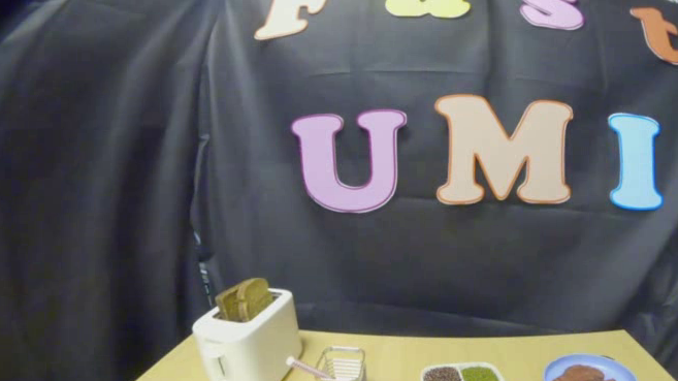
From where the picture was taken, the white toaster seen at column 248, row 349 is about 463mm away.
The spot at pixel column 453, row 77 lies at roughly 812mm from the camera.
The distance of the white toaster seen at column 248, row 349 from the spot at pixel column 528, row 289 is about 700mm.
